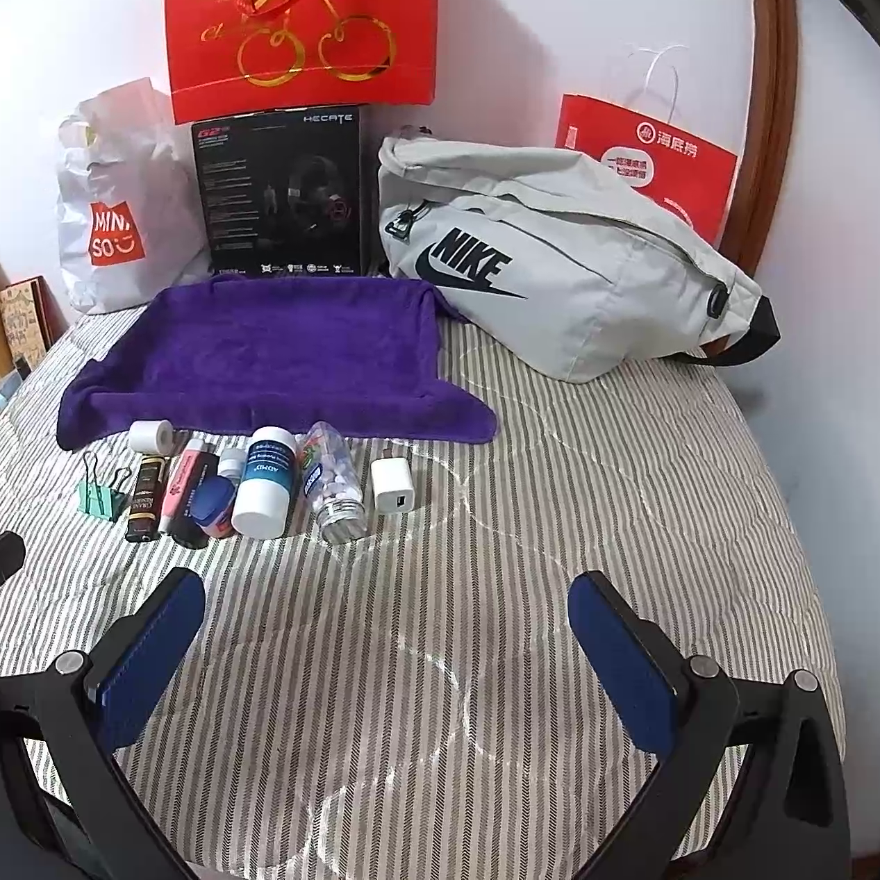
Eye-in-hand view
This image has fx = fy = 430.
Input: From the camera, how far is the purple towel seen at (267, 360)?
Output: roughly 15.9 in
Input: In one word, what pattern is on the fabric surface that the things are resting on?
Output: Stripes
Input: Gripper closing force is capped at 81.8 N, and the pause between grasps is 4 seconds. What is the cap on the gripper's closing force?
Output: 81.8 N
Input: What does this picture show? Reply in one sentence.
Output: A two-jawed gripper faces a row of small items, including bottles, tubes and a binder clip, in front of a purple cloth, with bags and a black box behind.
